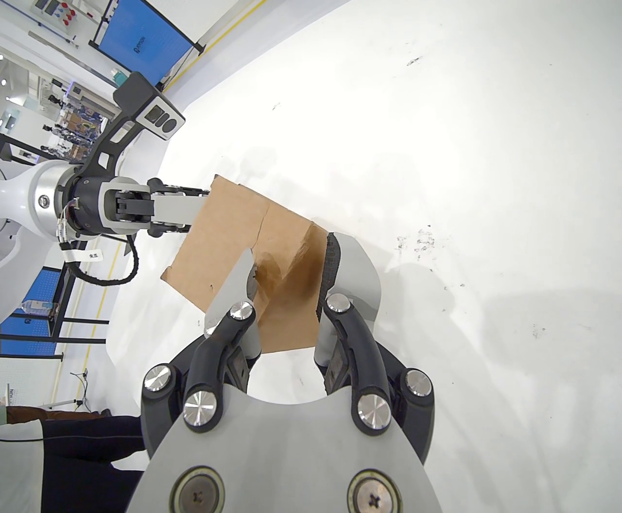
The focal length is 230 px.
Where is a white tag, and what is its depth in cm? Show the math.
Position in the image: (94, 255)
Opposite edges: (64, 256), (102, 254)
Span in pixels = √((102 − 64)² + (256 − 254)²) = 38 px
True span ≈ 3.1 cm
Depth = focal length × true span ÷ span in pixels = 230 × 3.1 ÷ 38 = 18.8 cm
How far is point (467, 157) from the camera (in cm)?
14.6
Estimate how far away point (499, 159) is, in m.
0.134
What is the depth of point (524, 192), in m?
0.122
